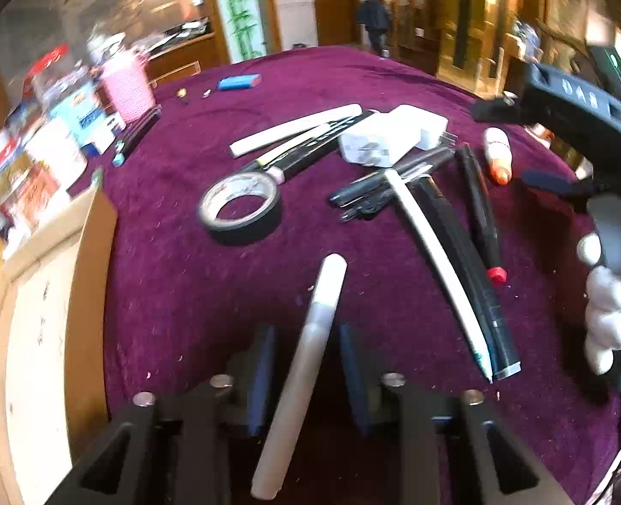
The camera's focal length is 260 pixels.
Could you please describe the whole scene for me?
A cloth-covered table holds a scattering of pens, markers and other small items, with an open box on the left and a cluster of containers behind it. Dark gripper jaws reach in from the bottom around a whitish, pen-like stick, and another dark device with white-tipped fingers is visible at the right. The background shows an indoor room with wooden furniture and a person's legs in the distance.

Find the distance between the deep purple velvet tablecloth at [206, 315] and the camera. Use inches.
5.5in

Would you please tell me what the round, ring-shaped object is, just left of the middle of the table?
A roll of dark tape

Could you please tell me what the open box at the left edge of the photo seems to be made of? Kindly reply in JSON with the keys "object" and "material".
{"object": "open box", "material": "cardboard"}

